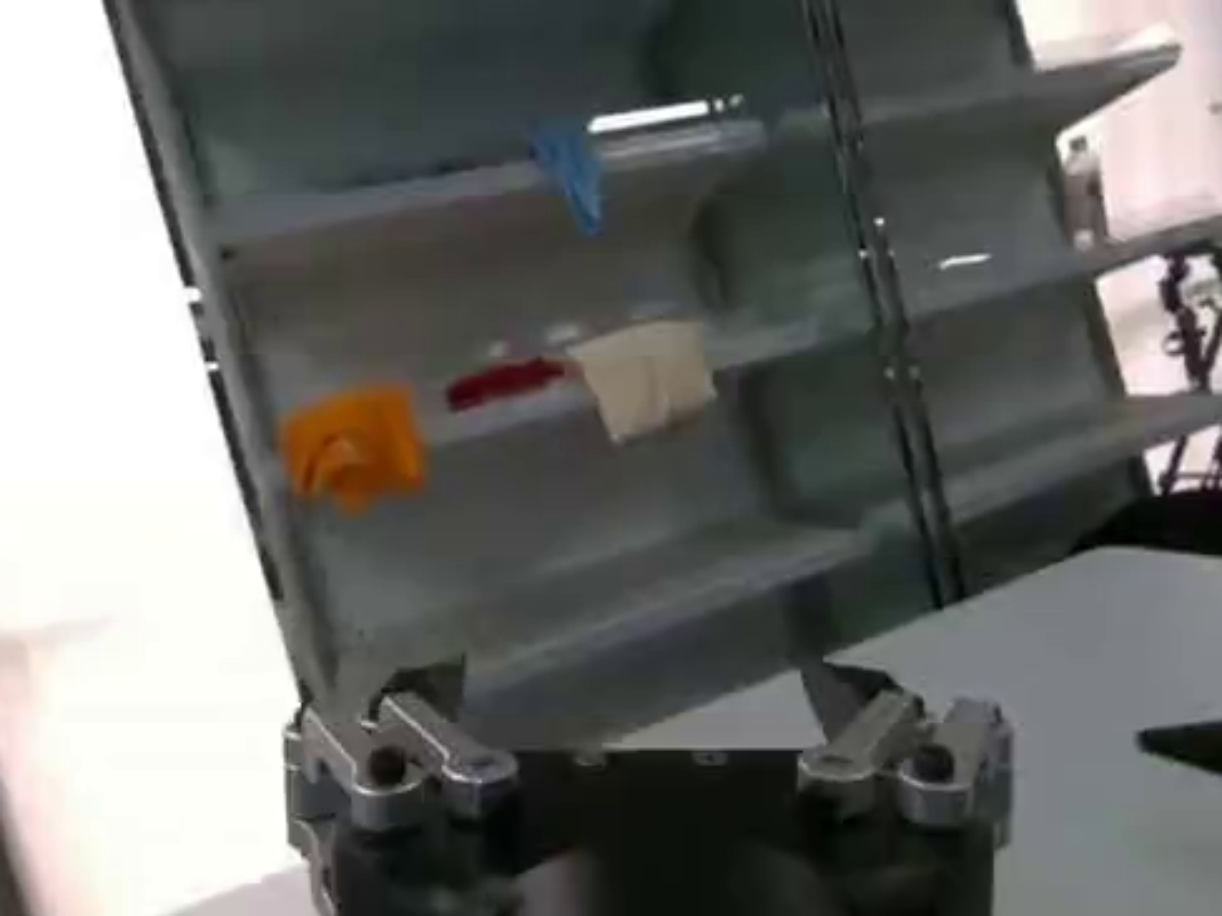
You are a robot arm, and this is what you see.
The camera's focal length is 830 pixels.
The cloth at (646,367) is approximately 19 cm in width.
